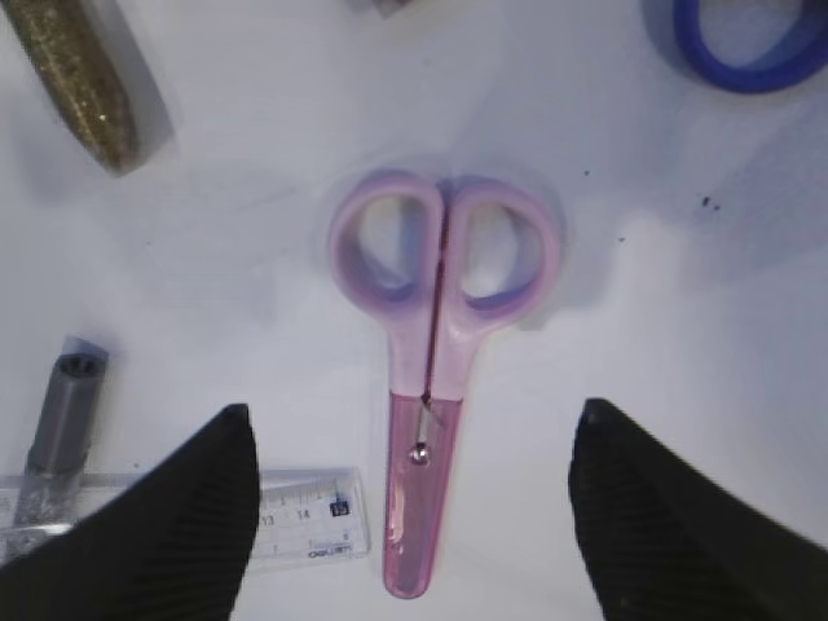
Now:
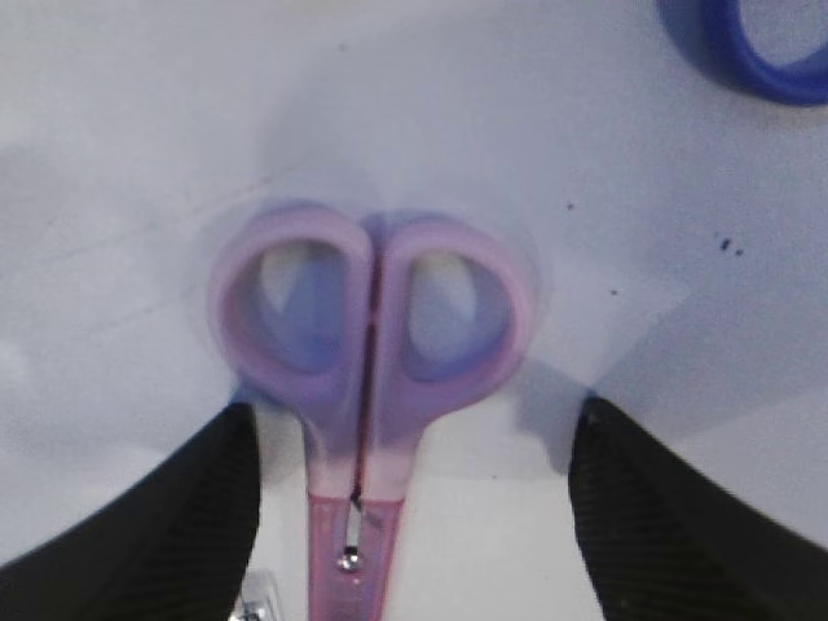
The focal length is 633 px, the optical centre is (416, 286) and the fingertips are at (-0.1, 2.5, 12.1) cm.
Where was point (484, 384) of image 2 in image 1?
[524, 307]
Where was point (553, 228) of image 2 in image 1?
[574, 190]
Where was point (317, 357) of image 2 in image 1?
[400, 288]
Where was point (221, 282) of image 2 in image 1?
[337, 229]
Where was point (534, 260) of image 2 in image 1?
[562, 214]
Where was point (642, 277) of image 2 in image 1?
[642, 227]
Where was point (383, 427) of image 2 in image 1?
[448, 338]
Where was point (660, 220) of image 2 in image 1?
[654, 182]
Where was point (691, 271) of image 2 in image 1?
[680, 222]
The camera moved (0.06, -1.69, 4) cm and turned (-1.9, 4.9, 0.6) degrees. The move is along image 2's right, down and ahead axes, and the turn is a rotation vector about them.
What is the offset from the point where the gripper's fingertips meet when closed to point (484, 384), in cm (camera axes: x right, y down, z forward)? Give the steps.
In image 1: (524, 307)
Lens distortion: small
Corrected for the turn = (524, 307) rotated by (1.9, -4.9, -0.6) degrees = (469, 285)
Disparity in y = 285 - 384 = -99 px
Pixels from centre = 285 - 286 = -1 px
Depth = (focal length * move down - pixels from centre * move ahead) / disparity = (633 * (-1.69) - (-1) * 4) / (-99) = (-1069.77 - (-4)) / (-99) = -1065.77 / (-99) = 10.8 cm
Right of the camera = (x - centre x) * depth / focal length = (484 - 416) * 10.8 / 633 = 1.2 cm
Down from the camera = (y - centre y) * depth / focal length = (384 - 286) * 10.8 / 633 = 1.7 cm
From the fingertips = (right, down, depth) - fingertips = (1.2, 1.7, 10.8) - (-0.1, 2.5, 12.1) = (1.3, -0.8, -1.3) cm
Between the fingers? maybe
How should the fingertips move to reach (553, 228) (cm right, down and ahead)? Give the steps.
In image 1: (574, 190)
Lens distortion: small
Corrected for the turn = (574, 190) rotated by (1.9, -4.9, -0.6) degrees = (517, 169)
Disparity in y = 169 - 228 = -59 px
Pixels from centre = 169 - 286 = -117 px
Depth = (focal length * move down - pixels from centre * move ahead) / disparity = (633 * (-1.69) - (-117) * 4) / (-59) = (-1069.77 - (-468)) / (-59) = -601.77 / (-59) = 10.2 cm
Right of the camera = (x - centre x) * depth / focal length = (553 - 416) * 10.2 / 633 = 2.2 cm
Down from the camera = (y - centre y) * depth / focal length = (228 - 286) * 10.2 / 633 = -0.9 cm
From the fingertips = (right, down, depth) - fingertips = (2.2, -0.9, 10.2) - (-0.1, 2.5, 12.1) = (2.3, -3.4, -1.9) cm
Between the fingers? no
